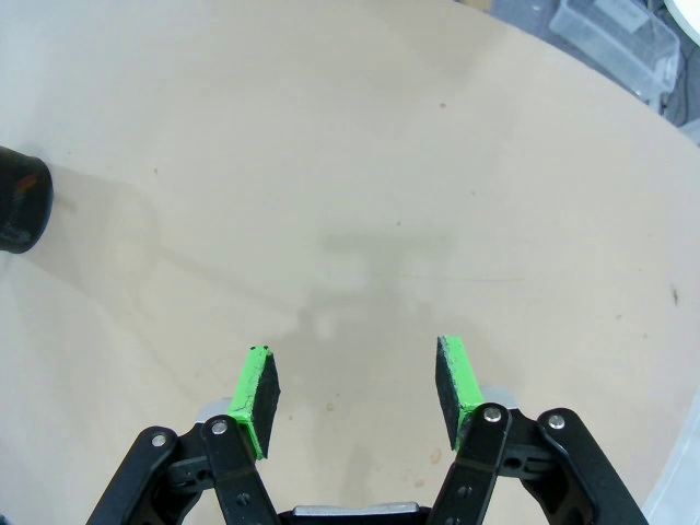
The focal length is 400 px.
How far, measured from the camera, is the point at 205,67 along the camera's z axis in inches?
9.45

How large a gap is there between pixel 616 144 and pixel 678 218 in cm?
8.6

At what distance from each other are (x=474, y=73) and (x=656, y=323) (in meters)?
0.235

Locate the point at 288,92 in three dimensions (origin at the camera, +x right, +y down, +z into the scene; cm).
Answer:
(-4.1, -11.7, 24.1)

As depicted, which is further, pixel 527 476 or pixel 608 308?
pixel 608 308

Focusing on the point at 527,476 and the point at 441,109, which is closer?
the point at 527,476

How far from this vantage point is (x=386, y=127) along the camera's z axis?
0.791ft

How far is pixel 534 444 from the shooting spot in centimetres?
8.8

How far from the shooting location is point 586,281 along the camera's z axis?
243 millimetres

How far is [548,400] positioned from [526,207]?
5.29 inches

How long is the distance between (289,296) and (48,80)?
0.284 metres

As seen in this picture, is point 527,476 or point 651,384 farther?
point 651,384

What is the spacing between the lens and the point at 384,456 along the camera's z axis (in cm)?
24.2

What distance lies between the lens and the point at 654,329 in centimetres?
24.4

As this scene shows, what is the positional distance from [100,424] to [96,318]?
81 mm

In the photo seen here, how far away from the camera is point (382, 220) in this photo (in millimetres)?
241

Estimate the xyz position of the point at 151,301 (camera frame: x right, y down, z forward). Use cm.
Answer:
(-13.2, 2.1, 24.0)

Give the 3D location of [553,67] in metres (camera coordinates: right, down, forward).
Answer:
(0.152, -0.151, 0.242)

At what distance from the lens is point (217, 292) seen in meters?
0.240

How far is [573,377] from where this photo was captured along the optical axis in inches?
9.55

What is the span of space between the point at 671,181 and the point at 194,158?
0.366 metres
